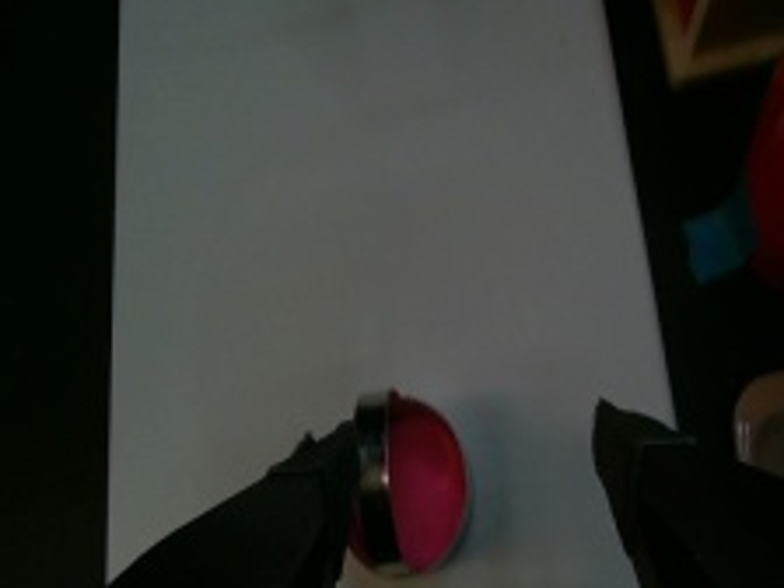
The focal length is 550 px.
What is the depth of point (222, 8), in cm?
32.1
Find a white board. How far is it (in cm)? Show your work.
Pixel: (355, 180)
Edge pixels: (113, 337), (659, 337)
Span in pixels = 659 - 113 = 546 px
Real span: about 27.7 cm
Distance from the camera = focal length * real span / span in pixels = 550 * 27.7 / 546 = 27.9 cm
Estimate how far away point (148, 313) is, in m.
0.290
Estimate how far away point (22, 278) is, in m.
0.309
